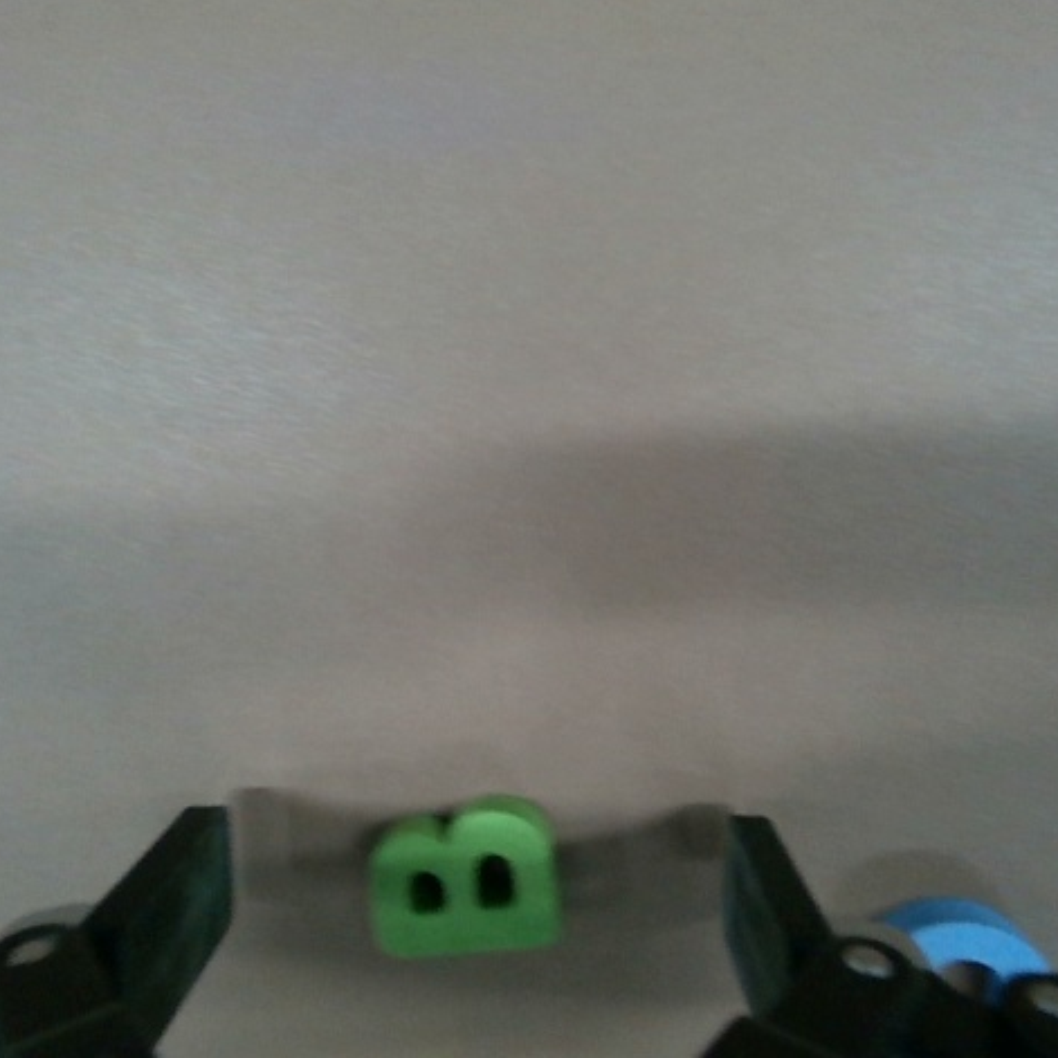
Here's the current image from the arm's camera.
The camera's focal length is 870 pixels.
From this photo, how wide is the small green letter at (468, 883)?
Approximately 3.2cm

